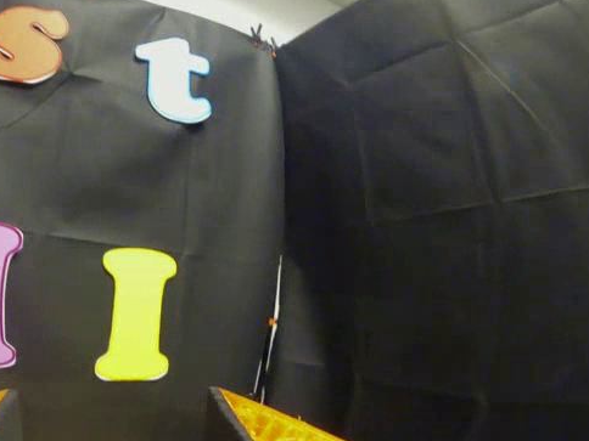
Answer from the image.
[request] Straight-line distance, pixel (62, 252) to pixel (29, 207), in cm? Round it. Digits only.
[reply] 12
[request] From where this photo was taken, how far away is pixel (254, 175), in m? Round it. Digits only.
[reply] 1.01
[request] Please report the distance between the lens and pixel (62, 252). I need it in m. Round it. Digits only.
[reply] 0.63
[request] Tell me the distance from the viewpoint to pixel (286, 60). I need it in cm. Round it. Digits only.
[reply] 114
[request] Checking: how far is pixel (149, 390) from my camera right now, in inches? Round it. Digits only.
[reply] 29
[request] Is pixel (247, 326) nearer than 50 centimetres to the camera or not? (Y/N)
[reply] N.
